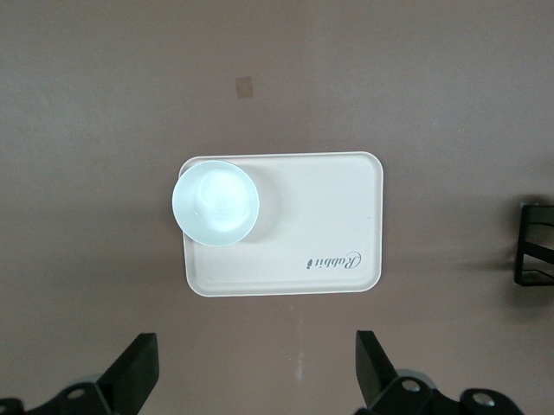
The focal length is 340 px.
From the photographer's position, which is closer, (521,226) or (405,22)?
(405,22)

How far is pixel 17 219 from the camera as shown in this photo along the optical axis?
515 millimetres

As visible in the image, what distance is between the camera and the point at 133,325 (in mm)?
545

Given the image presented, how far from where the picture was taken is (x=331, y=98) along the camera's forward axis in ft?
1.610

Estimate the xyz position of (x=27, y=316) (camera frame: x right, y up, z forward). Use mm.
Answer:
(-411, -171, 541)

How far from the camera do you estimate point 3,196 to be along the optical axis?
1.670 feet

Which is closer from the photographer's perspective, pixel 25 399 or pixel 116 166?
pixel 116 166

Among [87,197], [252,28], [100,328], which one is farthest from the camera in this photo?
[100,328]

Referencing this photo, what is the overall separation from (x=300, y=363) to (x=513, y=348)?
359mm

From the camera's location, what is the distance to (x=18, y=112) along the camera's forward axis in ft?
1.605

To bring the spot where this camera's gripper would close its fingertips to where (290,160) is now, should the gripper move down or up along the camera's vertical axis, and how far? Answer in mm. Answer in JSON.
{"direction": "up", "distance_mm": 139}

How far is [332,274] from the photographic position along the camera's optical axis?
1.751ft

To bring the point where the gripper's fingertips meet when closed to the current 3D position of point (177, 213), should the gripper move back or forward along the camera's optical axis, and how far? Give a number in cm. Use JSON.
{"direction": "forward", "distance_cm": 29.1}

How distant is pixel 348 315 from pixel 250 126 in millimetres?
337

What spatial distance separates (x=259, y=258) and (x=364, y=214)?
7.01 inches

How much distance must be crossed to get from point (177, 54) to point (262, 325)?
43.5 centimetres

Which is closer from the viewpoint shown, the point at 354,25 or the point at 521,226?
the point at 354,25

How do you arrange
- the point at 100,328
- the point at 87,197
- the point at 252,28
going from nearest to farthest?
the point at 252,28, the point at 87,197, the point at 100,328

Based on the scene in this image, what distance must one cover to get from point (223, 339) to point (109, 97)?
1.359 ft

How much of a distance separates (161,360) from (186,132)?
37.6 cm

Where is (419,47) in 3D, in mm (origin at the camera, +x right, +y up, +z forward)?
(202, 236, 480)

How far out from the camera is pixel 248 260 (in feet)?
1.737

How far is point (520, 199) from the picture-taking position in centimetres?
51.8

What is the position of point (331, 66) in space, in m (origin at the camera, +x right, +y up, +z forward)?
(0.074, 0.210, 0.483)

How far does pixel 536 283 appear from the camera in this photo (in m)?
0.531

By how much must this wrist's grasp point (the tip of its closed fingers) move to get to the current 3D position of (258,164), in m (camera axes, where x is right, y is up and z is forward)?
(-0.022, 0.132, 0.340)

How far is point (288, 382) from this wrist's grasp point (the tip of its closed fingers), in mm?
462
